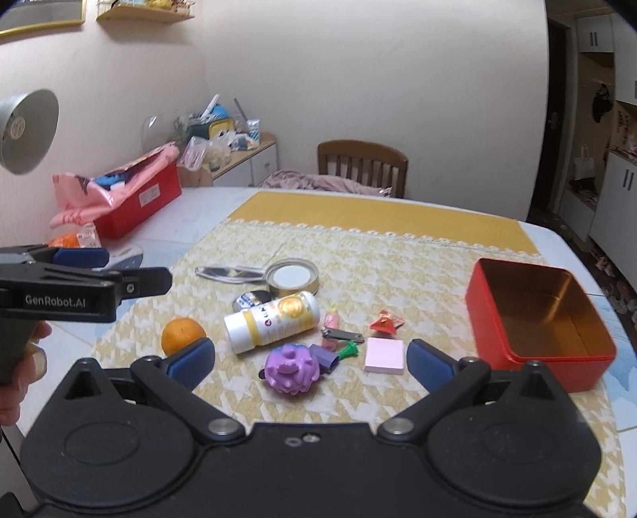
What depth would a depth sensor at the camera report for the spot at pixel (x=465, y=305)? 38.4 centimeters
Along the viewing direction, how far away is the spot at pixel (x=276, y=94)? 120.9 centimeters
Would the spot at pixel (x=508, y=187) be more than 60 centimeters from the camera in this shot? yes
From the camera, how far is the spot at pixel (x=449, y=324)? 35.7 centimeters
